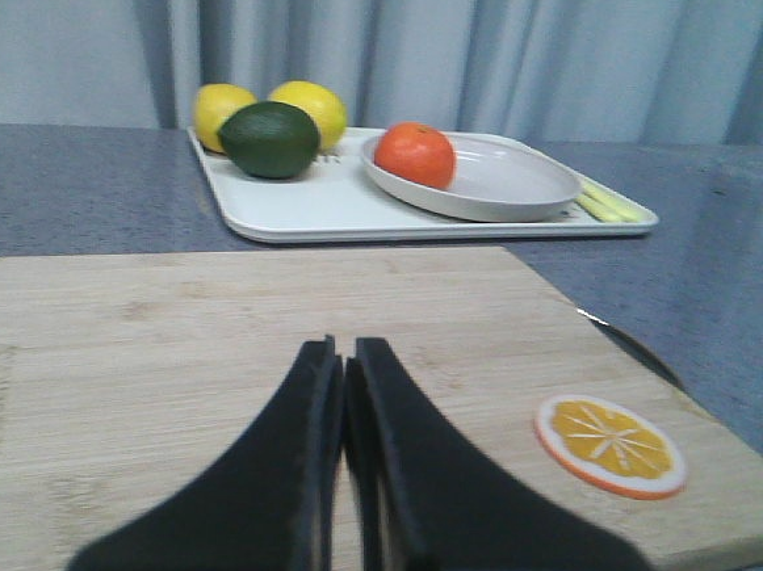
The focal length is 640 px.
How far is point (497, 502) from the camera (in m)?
0.07
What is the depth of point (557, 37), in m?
0.80
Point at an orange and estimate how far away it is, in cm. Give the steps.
Position in the image: (411, 150)
Edges: (381, 137), (455, 167)
Size in the image = √((455 − 381)² + (167 − 137)²) = 80 px
Real size ≈ 6.8 cm
Distance = focal length × real size / size in the image = 640 × 6.8 / 80 = 54.4 cm
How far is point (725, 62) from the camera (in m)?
0.90
